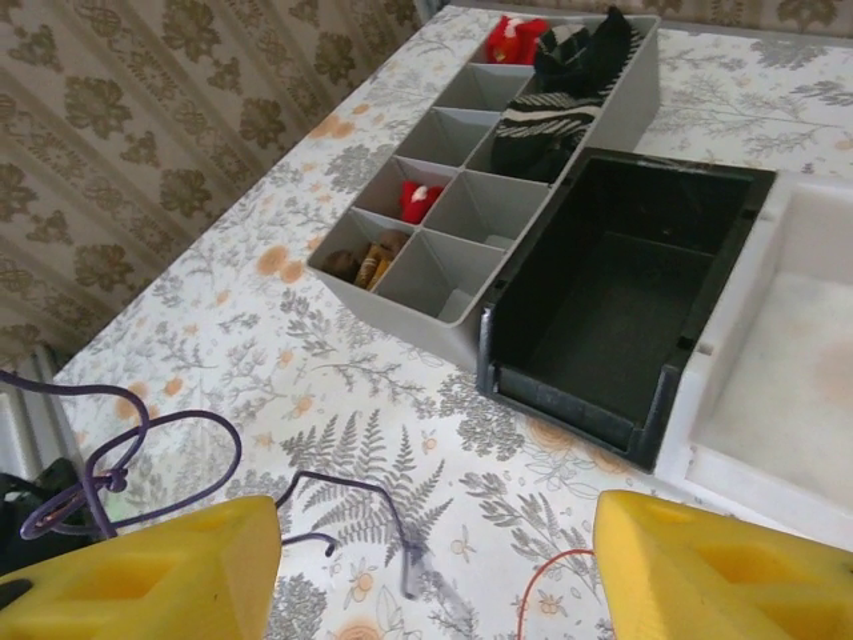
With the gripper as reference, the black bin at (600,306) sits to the right.
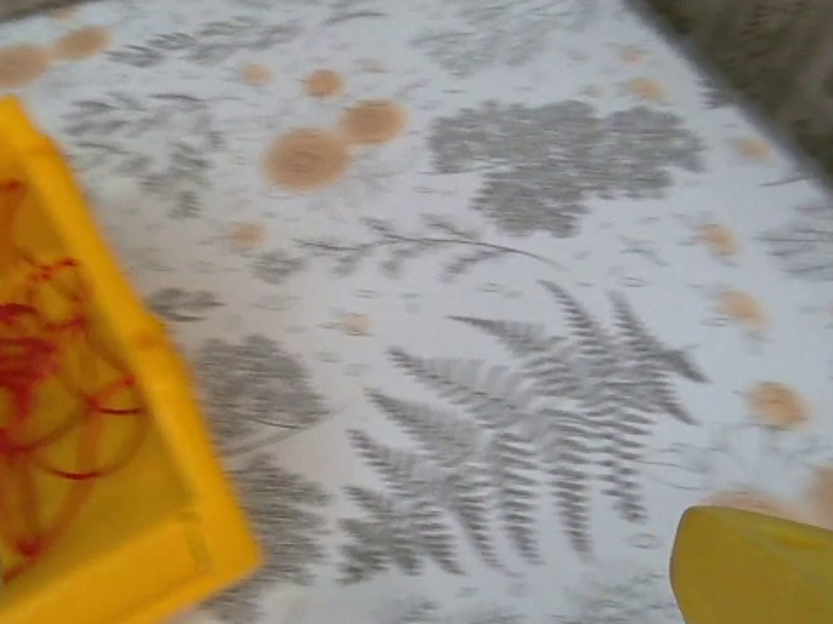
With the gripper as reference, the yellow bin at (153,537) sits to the left.
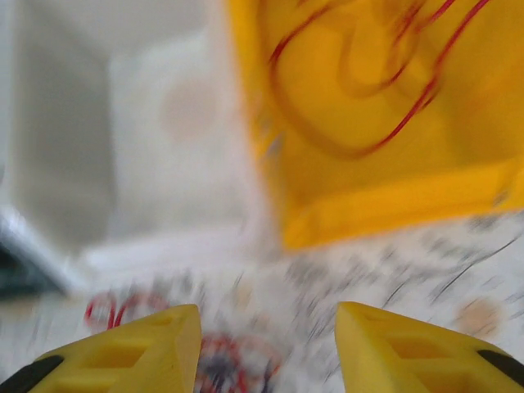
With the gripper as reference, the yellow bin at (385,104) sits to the right.
